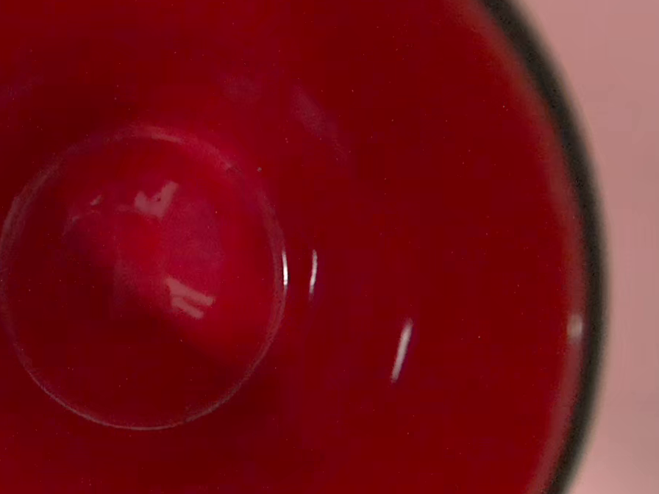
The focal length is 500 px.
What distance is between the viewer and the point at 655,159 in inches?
6.76

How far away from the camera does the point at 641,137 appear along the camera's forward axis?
0.169m

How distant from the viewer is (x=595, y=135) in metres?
0.165

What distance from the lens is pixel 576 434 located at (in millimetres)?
65

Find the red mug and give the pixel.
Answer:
[143,276]

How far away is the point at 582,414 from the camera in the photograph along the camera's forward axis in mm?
66

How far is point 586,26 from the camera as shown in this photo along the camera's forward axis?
6.33 inches

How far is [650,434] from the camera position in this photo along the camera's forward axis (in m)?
0.181

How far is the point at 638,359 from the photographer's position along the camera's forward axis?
0.177m
